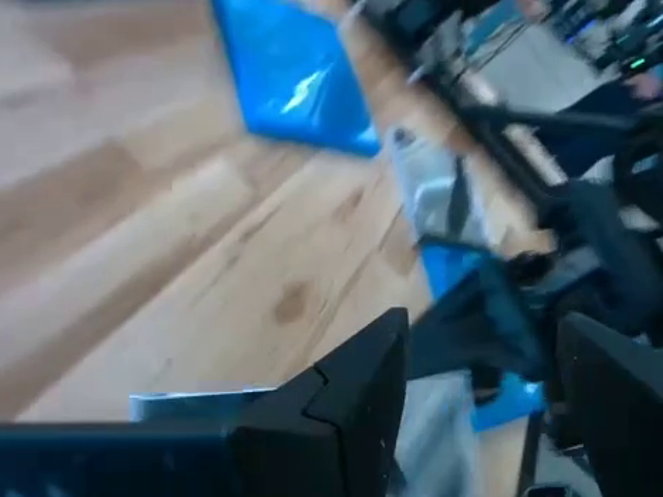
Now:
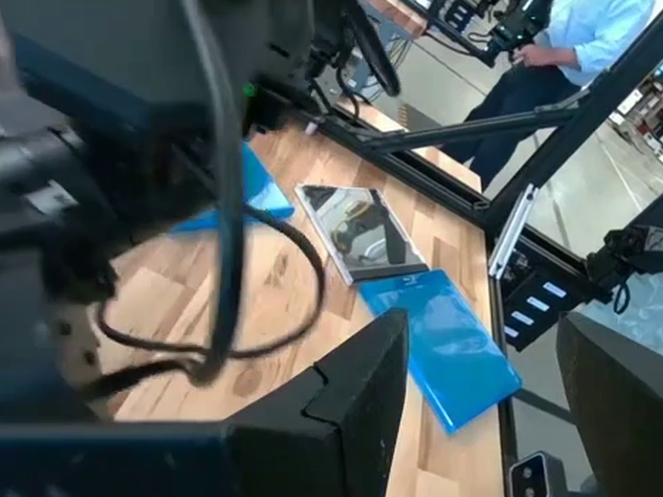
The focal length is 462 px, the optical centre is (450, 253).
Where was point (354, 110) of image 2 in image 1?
[460, 72]
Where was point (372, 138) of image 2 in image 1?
[472, 104]
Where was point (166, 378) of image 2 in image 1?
[211, 278]
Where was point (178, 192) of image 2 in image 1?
moved
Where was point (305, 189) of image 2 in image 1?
[397, 134]
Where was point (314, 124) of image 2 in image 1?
[419, 73]
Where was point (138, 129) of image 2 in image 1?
moved
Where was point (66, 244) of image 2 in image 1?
moved
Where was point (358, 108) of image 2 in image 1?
[464, 72]
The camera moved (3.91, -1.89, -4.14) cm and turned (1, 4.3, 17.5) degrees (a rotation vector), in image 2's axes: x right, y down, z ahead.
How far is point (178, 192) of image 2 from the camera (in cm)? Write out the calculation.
In image 1: it moved, so can't triangulate
Depth by eye ≈ 17.6 cm
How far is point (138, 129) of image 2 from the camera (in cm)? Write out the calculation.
In image 1: it moved, so can't triangulate
Depth by eye ≈ 14.0 cm
